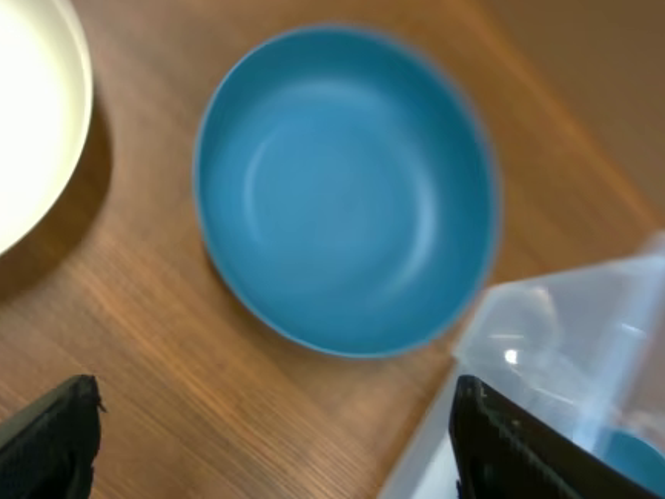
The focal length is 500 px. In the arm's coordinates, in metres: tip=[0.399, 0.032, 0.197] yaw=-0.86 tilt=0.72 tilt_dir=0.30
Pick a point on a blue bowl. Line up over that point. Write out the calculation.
Blue bowl: pixel (347, 191)
Going straight down, the gripper lands at: (157, 345)
Gap right in the picture ≈ 0.123 m
Gap up in the picture ≈ 0.105 m
Picture right, in the arm's axes = (cos(yaw), sin(yaw)) = (cos(-0.86), sin(-0.86)) = (0.652, -0.758)
Picture up, in the arm's axes = (-sin(yaw), cos(yaw)) = (0.758, 0.652)
Move = gap right * picture right + gap up * picture up = 0.123 * (0.652, -0.758) + 0.105 * (0.758, 0.652) = (0.160, -0.025) m
New position = tip + move = (0.399, 0.032) + (0.160, -0.025) = (0.559, 0.007) m
Length of the move = sqrt(0.160^2 + (-0.025)^2) = 0.162 m
Lined up already (within 0.02 m)? 0.162 >= 0.02, so no
